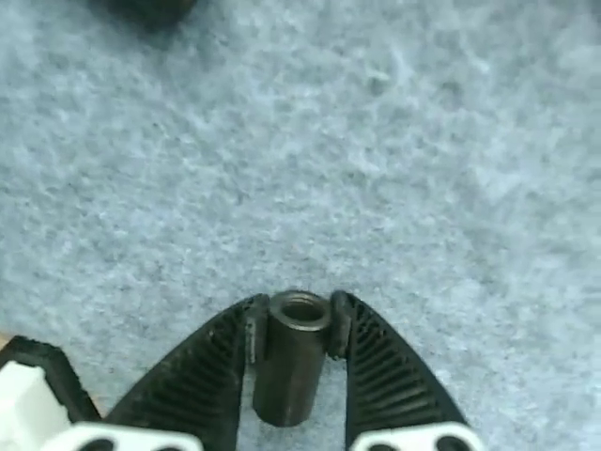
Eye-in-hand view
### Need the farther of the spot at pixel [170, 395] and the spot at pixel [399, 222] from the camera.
Probably the spot at pixel [399, 222].

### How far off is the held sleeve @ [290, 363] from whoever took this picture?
It's roughly 0.112 meters from the lens.

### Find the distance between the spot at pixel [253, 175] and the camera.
Estimated at 0.105 meters.

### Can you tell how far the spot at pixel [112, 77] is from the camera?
It's roughly 0.096 meters from the lens.

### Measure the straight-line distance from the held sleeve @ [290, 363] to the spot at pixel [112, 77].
Around 0.082 meters.

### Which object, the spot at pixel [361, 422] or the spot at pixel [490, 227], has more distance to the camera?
The spot at pixel [490, 227] is further.

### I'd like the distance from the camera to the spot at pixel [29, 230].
Approximately 0.111 meters.

